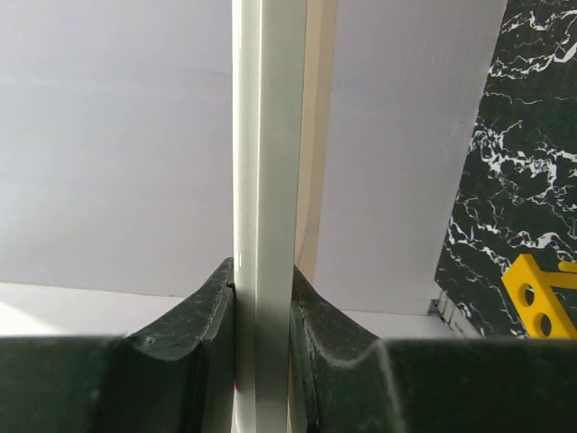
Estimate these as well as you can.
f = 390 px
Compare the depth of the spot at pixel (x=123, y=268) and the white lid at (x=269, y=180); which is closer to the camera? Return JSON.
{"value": "white lid at (x=269, y=180)"}
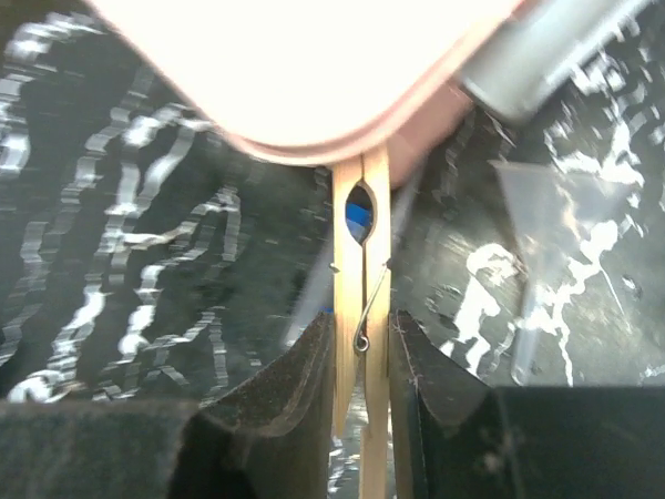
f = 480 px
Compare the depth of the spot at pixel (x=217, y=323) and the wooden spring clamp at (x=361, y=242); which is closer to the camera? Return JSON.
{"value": "wooden spring clamp at (x=361, y=242)"}
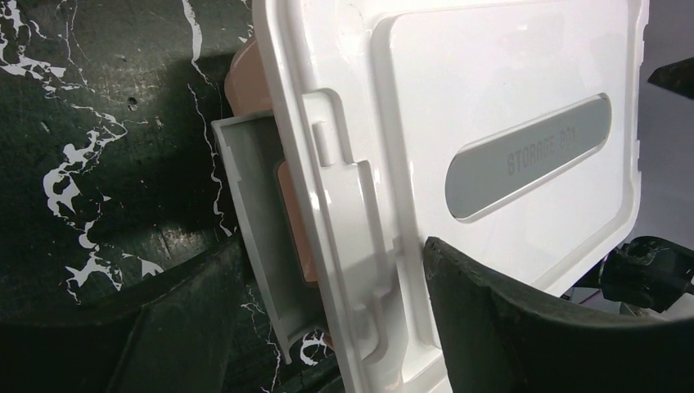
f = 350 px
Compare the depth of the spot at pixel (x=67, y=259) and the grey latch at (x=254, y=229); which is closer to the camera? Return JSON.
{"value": "grey latch at (x=254, y=229)"}
